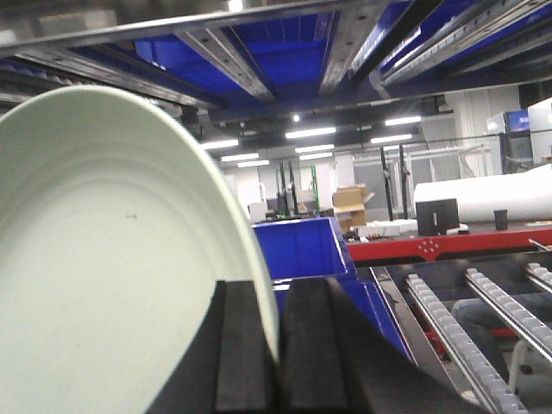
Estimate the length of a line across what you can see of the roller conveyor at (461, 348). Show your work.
Actual span ≈ 4.8 cm
Edge pixels: (451, 357), (471, 340)
Apparent span = √((471 - 451)² + (357 - 340)²) = 26 px
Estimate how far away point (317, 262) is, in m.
1.086
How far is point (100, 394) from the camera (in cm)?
17.8
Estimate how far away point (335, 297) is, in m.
0.105
